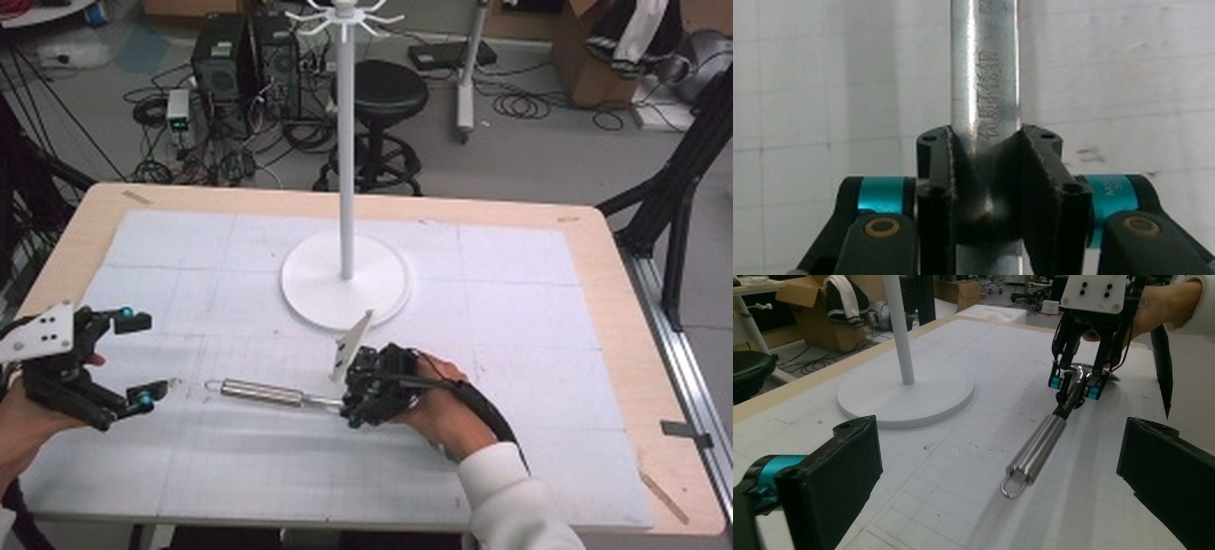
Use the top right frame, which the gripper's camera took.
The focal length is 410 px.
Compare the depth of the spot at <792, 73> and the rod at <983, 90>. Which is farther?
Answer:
spot at <792, 73>
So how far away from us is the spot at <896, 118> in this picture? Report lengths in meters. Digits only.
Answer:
0.140
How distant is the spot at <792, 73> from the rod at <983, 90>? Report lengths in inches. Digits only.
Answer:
3.2
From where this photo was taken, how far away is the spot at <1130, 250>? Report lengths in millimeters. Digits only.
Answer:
63
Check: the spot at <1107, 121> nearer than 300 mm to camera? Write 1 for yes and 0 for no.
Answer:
1
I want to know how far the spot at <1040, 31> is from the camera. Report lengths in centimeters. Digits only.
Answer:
14.8
